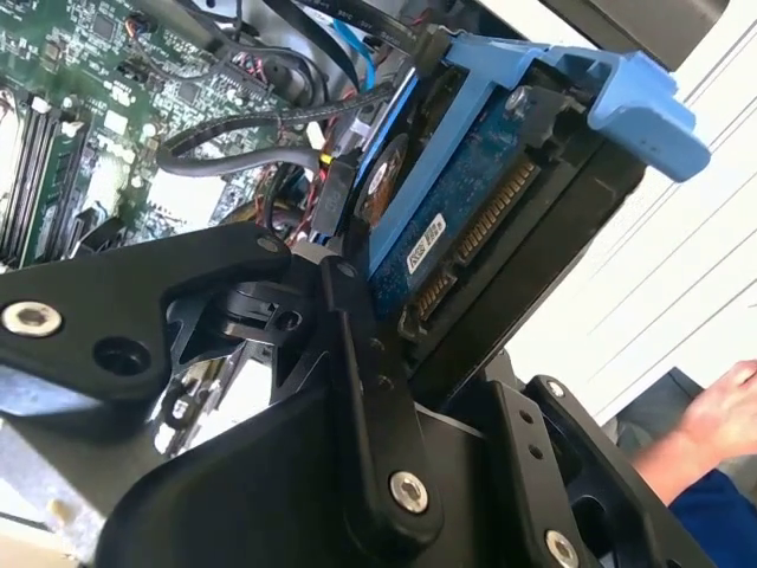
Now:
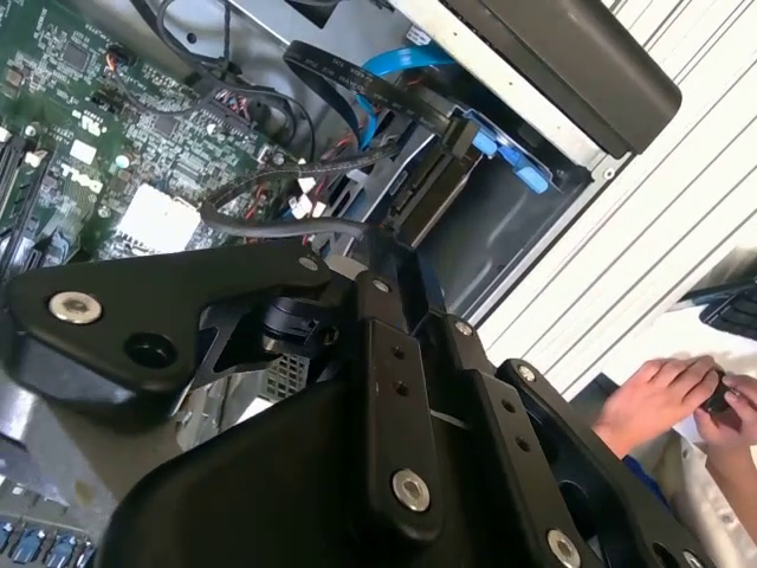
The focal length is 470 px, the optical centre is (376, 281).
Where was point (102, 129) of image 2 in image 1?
[131, 99]
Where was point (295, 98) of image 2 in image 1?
[313, 60]
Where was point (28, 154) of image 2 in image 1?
[65, 124]
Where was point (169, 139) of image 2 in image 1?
[192, 106]
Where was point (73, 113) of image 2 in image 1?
[105, 84]
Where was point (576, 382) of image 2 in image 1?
[642, 377]
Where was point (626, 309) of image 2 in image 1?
[703, 294]
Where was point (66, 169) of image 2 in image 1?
[102, 140]
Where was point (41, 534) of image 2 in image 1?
hidden
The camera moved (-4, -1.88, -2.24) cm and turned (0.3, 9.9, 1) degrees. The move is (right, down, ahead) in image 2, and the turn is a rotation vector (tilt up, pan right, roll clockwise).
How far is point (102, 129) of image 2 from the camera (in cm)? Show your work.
In image 1: (131, 99)
Lens distortion: small
Without the rotation = (131, 99) rotated by (-0.3, -9.9, -1) degrees = (13, 86)
Parallax in x = 13 - 102 = -89 px
Pixels from centre = 13 - 376 = -363 px
Depth = (focal length × move right - pixels from centre × move ahead) / parallax = (470 × (-4) - (-363) × (-2.24)) / (-89) = (-1880 - 813.12) / (-89) = -2693.12 / (-89) = 30.3 cm
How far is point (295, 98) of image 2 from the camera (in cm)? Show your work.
In image 1: (313, 60)
Lens distortion: small
Without the rotation = (313, 60) rotated by (-0.3, -9.9, -1) degrees = (224, 56)
Parallax in x = 224 - 295 = -71 px
Pixels from centre = 224 - 376 = -152 px
Depth = (focal length × move right - pixels from centre × move ahead) / parallax = (470 × (-4) - (-152) × (-2.24)) / (-71) = (-1880 - 340.48) / (-71) = -2220.48 / (-71) = 31.3 cm
